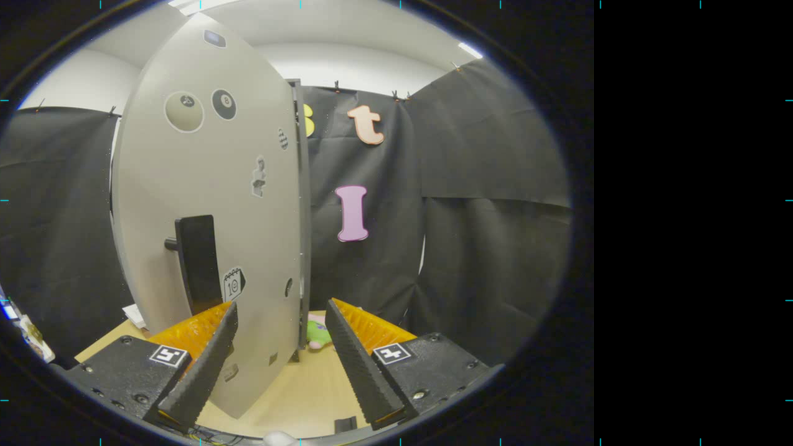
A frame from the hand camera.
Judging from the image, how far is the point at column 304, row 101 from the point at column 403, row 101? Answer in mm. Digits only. 650
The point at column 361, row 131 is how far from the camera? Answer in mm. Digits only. 920
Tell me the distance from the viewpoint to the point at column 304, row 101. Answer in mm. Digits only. 906
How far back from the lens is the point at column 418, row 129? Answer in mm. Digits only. 839
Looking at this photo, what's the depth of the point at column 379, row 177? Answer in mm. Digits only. 941
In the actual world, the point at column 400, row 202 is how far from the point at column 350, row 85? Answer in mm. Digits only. 849
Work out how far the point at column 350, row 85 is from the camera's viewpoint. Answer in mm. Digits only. 884
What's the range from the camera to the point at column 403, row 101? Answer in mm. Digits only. 873
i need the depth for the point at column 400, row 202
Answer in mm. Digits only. 954
